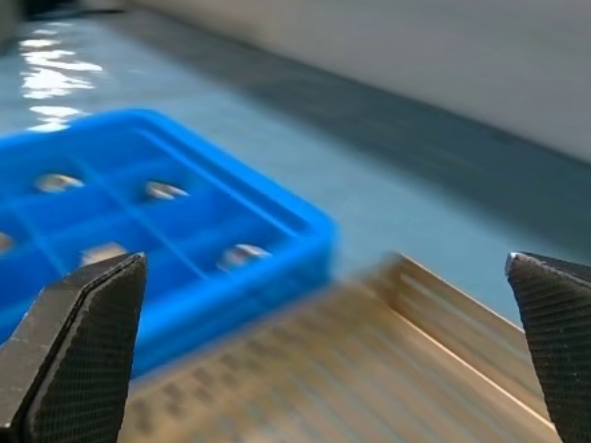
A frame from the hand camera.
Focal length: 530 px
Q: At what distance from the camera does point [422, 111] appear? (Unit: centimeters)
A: 56.2 cm.
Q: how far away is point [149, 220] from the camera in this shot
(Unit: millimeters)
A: 314 mm.
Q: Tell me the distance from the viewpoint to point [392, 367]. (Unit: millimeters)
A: 272 mm.
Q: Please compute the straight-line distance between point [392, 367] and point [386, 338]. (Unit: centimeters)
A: 2.0 cm.
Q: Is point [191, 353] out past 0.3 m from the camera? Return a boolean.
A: False
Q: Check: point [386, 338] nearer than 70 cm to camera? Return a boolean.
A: True
